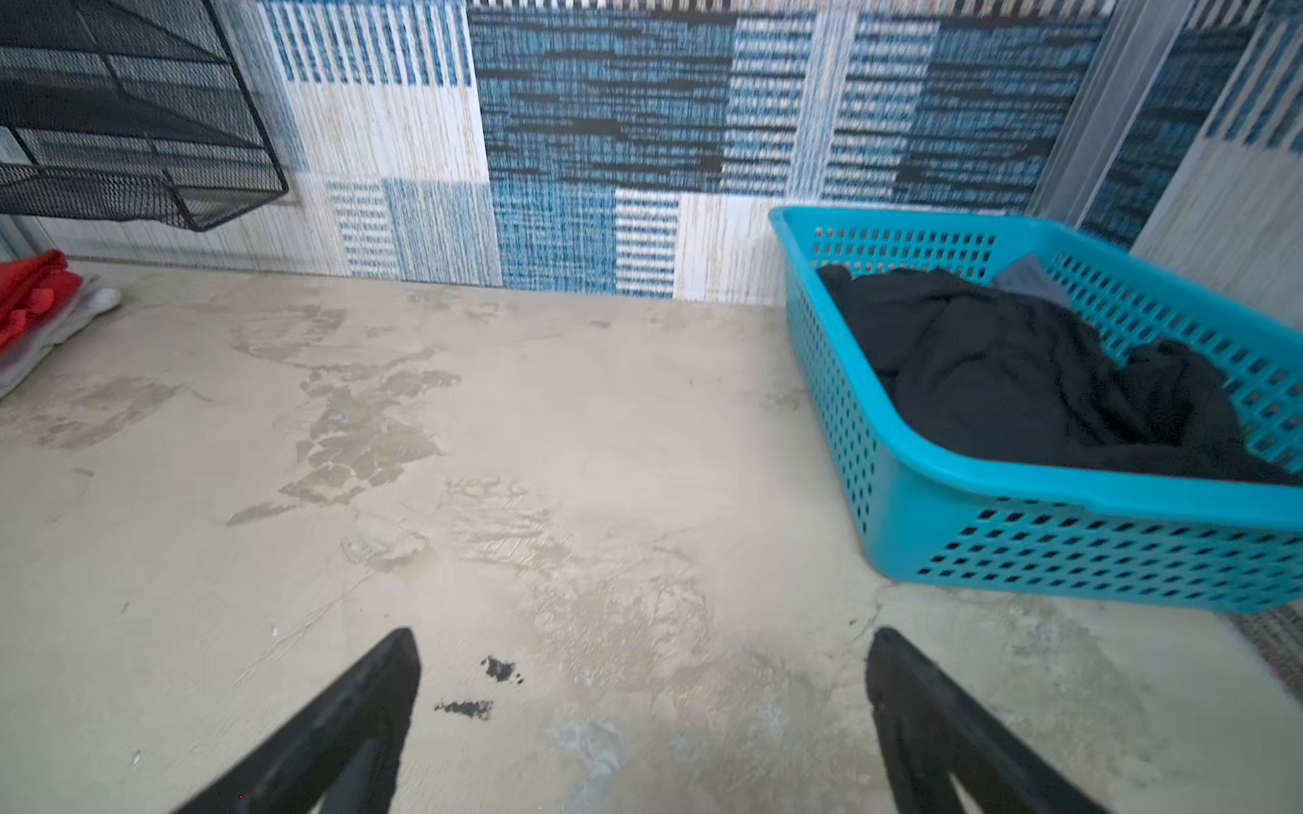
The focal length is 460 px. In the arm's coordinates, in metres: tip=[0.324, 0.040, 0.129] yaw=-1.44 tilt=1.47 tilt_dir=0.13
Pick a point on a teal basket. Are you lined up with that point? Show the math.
Teal basket: pixel (1057, 494)
Where the gripper would land if lowered vertically: below the image
Gap right in the image ≈ 0.140 m
Gap up in the image ≈ 0.060 m
Image right, in the arm's axes = (cos(yaw), sin(yaw)) = (cos(-1.44), sin(-1.44)) = (0.130, -0.991)
Image up, in the arm's axes = (-sin(yaw), cos(yaw)) = (0.991, 0.130)
Move = gap right · image right + gap up · image up = 0.140 · (0.130, -0.991) + 0.060 · (0.991, 0.130) = (0.078, -0.131) m
New position = tip + move = (0.324, 0.040) + (0.078, -0.131) = (0.402, -0.091) m
Length of the move = √(0.078² + (-0.131)²) = 0.152 m
Lined up (within 0.02 m)? 0.152 ≥ 0.02, so no
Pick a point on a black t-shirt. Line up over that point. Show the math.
Black t-shirt: pixel (1022, 374)
Where the gripper would land if lowered vertically: below the image
Gap right in the image ≈ 0.263 m
Gap up in the image ≈ 0.220 m
Image right, in the arm's axes = (cos(yaw), sin(yaw)) = (cos(-1.44), sin(-1.44)) = (0.130, -0.991)
Image up, in the arm's axes = (-sin(yaw), cos(yaw)) = (0.991, 0.130)
Move = gap right · image right + gap up · image up = 0.263 · (0.130, -0.991) + 0.220 · (0.991, 0.130) = (0.252, -0.232) m
New position = tip + move = (0.324, 0.040) + (0.252, -0.232) = (0.576, -0.192) m
Length of the move = √(0.252² + (-0.232)²) = 0.343 m
Lined up before moving (within 0.02 m)? 0.343 ≥ 0.02, so no
